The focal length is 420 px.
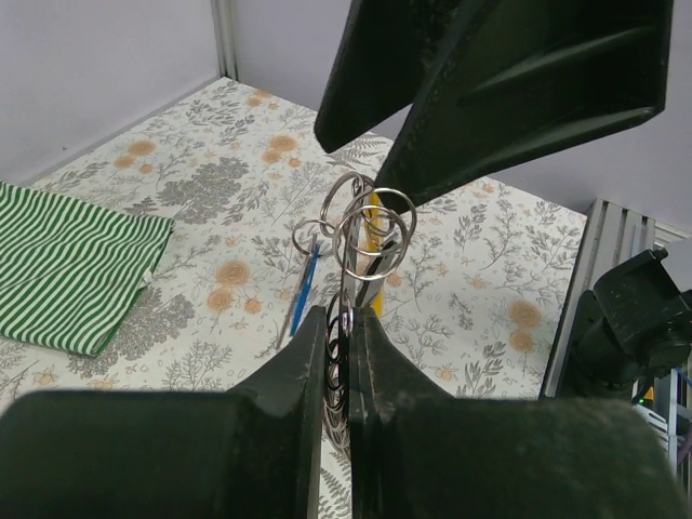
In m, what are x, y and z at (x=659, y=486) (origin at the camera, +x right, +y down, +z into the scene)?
(0.022, 0.016, 0.030)

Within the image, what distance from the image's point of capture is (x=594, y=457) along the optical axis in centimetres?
3.1

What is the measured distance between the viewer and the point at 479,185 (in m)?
0.664

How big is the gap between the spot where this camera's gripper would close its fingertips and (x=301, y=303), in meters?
0.328

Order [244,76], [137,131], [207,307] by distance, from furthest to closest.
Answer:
[244,76], [137,131], [207,307]

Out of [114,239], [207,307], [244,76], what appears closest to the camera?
[207,307]

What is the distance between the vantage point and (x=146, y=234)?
1.712 feet

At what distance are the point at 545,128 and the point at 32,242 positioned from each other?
0.575m

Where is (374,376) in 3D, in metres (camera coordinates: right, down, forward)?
(0.005, 0.022, 0.084)

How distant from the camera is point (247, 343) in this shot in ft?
1.477

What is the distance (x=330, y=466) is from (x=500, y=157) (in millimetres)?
338

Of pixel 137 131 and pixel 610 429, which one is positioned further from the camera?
pixel 137 131

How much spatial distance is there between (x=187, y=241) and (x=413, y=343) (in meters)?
0.309

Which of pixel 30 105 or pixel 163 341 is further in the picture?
pixel 30 105

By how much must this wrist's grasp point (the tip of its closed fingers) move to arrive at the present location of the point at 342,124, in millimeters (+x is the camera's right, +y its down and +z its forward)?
(1, -77, 26)

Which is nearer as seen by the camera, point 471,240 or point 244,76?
point 471,240

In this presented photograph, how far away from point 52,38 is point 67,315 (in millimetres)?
387

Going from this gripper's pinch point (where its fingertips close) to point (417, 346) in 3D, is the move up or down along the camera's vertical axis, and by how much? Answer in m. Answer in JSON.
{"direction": "down", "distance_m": 0.071}

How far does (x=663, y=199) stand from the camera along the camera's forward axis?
24.57 inches

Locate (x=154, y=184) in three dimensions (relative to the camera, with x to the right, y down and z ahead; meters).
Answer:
(-0.280, -0.116, 0.602)

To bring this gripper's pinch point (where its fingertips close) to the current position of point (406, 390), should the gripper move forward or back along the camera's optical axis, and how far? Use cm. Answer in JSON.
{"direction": "back", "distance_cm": 7.2}

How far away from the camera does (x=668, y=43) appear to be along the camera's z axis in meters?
0.104

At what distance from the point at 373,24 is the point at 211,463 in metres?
0.167

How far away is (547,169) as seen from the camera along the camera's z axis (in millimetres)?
679

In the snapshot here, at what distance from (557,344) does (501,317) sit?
6.8 centimetres

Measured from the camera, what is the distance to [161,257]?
514 millimetres

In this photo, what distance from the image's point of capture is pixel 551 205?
0.646m
